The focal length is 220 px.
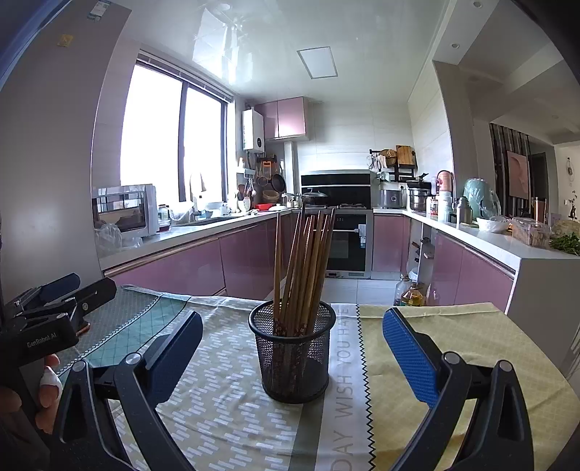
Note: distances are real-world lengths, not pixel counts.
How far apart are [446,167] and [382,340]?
1.810 metres

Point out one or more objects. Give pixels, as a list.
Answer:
- black mesh holder [292,353]

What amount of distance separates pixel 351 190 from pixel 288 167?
89.4 cm

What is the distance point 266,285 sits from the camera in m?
1.925

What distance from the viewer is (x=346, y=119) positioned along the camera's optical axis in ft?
8.186

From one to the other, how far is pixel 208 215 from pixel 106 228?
1.309 meters

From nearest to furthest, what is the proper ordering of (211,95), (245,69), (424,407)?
(424,407)
(245,69)
(211,95)

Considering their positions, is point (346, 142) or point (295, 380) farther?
point (346, 142)

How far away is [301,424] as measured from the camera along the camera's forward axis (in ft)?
0.566

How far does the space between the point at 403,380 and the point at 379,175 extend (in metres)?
2.724

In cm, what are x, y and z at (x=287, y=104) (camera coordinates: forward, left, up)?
(240.1, 5.1, 187.2)

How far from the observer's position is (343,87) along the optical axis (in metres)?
2.030

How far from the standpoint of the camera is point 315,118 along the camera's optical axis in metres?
2.601

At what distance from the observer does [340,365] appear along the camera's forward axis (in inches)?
10.16

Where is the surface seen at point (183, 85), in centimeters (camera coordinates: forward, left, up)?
(145.5, 99.6, 152.8)

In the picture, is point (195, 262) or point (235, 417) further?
point (195, 262)

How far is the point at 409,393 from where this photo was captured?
0.190 meters

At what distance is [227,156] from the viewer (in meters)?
2.308
